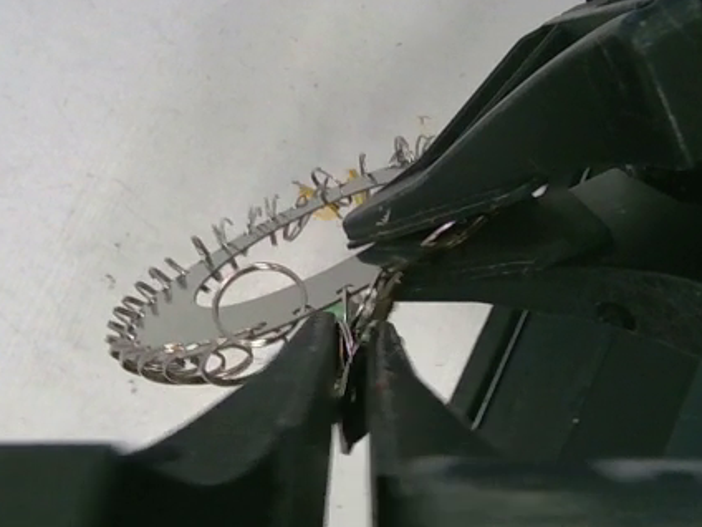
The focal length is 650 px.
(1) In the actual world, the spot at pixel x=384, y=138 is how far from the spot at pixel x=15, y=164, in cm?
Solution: 27.8 cm
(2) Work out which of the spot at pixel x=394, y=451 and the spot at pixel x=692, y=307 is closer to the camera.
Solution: the spot at pixel x=394, y=451
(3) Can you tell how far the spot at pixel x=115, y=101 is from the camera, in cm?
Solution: 49.6 cm
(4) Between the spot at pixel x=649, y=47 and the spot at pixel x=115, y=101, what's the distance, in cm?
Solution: 47.6 cm
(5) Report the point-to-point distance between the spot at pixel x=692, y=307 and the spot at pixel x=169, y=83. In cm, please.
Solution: 46.0 cm
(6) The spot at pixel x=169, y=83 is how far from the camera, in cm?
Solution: 49.7 cm
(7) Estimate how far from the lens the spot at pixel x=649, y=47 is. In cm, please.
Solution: 8.3 cm
